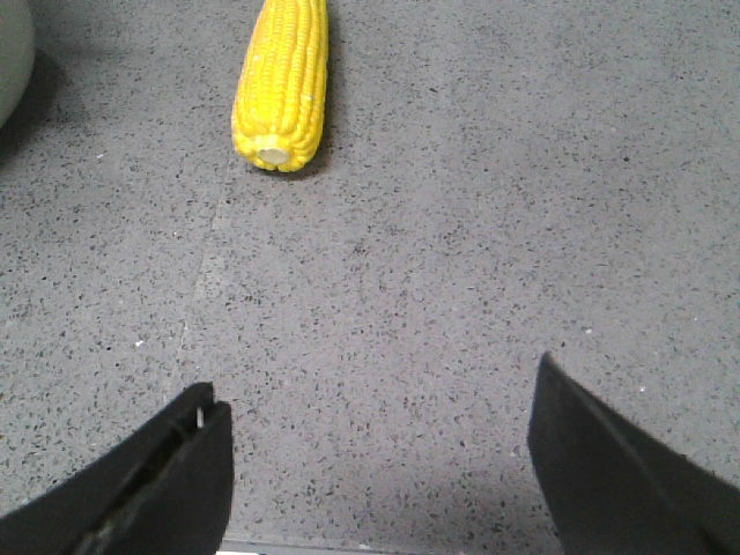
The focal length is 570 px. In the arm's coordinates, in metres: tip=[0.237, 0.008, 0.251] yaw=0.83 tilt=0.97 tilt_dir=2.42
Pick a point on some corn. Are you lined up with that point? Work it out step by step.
Corn: at (279, 104)
Spot straight below the gripper: (393, 542)
Gap right in the image ≈ -0.054 m
Gap up in the image ≈ 0.210 m
Image right, in the arm's axes = (cos(yaw), sin(yaw)) = (cos(0.83), sin(0.83)) = (0.675, 0.738)
Image up, in the arm's axes = (-sin(yaw), cos(yaw)) = (-0.738, 0.675)
Move = gap right × image right + gap up × image up = -0.054 × (0.675, 0.738) + 0.210 × (-0.738, 0.675) = (-0.191, 0.102) m
Target = tip + move = (0.237, 0.008) + (-0.191, 0.102) = (0.046, 0.110) m
Length of the move = √((-0.191)² + 0.102²) = 0.217 m
Lined up (within 0.02 m)? 0.217 ≥ 0.02, so no
